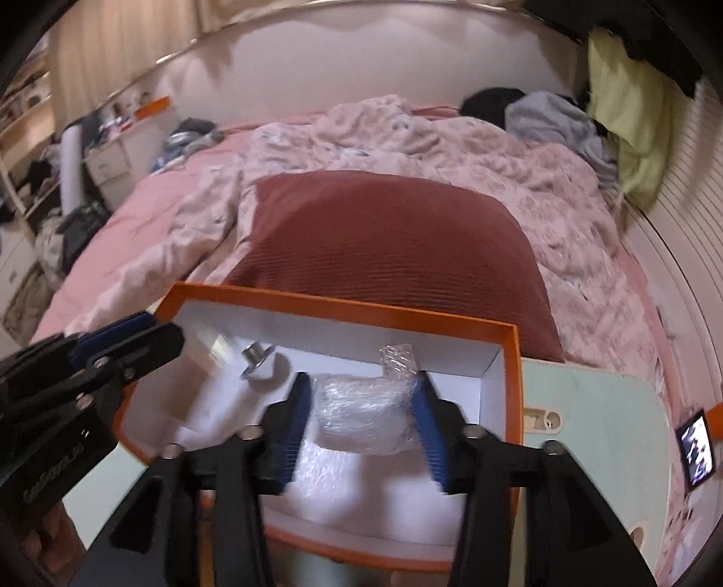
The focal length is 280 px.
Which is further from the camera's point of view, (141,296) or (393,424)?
(141,296)

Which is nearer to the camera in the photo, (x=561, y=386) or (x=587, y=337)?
(x=561, y=386)

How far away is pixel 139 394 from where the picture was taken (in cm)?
15.0

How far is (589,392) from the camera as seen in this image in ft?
0.528

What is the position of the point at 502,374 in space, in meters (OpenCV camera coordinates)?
(0.078, 0.036, 0.137)

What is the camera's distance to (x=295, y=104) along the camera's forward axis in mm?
934

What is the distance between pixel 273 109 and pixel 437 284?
123.4 cm

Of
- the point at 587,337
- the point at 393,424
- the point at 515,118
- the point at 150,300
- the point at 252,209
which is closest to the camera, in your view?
the point at 393,424

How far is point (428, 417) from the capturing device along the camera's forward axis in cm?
9.0

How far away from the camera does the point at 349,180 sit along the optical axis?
0.246 metres

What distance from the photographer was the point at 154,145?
2.881 feet

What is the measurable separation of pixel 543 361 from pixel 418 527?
0.155 m

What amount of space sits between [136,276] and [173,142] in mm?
1080

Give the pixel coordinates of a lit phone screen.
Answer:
(696, 452)

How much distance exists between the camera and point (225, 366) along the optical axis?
0.204m

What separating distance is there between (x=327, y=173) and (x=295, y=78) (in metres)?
0.997

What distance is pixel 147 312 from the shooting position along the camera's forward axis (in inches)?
4.86

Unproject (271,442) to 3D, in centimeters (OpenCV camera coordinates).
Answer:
(-2.7, 4.0, 7.3)
